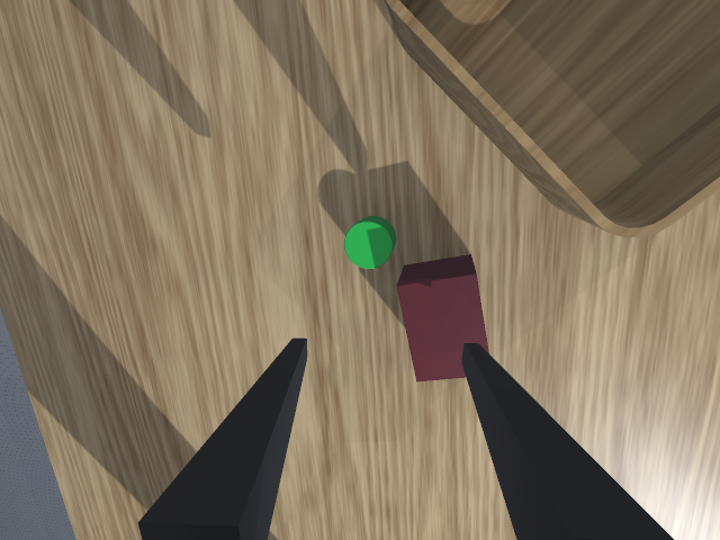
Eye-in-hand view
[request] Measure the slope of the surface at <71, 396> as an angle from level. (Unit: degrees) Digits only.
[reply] 0
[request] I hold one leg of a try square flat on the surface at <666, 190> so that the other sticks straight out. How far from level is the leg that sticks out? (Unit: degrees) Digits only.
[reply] 0
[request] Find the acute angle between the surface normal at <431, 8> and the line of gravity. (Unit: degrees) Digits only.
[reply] 0
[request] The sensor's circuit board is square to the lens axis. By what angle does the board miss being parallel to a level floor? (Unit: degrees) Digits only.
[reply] 20
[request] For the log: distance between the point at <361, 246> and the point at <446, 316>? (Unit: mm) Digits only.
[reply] 60
